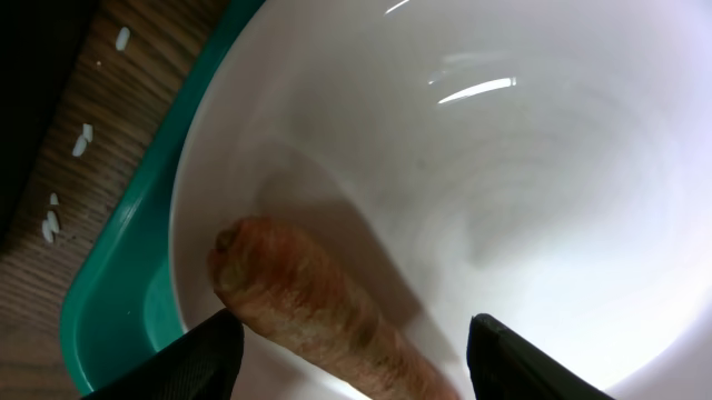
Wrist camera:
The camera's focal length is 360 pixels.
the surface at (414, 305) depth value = 11.9 cm
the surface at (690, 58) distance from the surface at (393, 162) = 7.8 cm
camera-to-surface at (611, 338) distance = 13.0 cm
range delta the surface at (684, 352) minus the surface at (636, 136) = 2.6 cm
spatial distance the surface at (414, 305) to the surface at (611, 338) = 7.6 cm
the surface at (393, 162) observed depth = 10.0 cm
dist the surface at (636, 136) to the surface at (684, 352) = 8.5 cm
